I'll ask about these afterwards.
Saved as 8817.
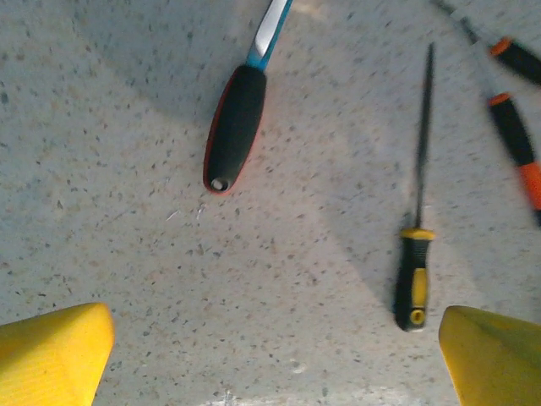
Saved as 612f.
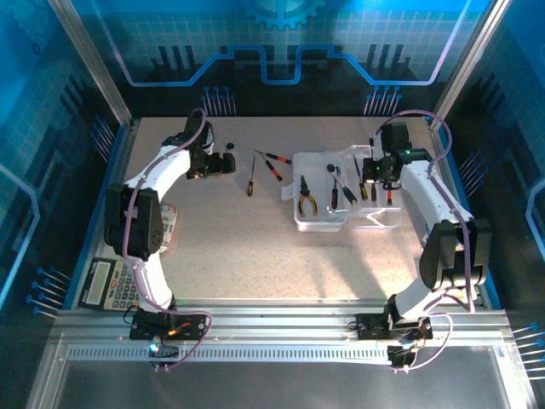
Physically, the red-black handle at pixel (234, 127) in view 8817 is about 7 cm in length.
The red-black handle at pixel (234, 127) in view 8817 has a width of 2 cm.
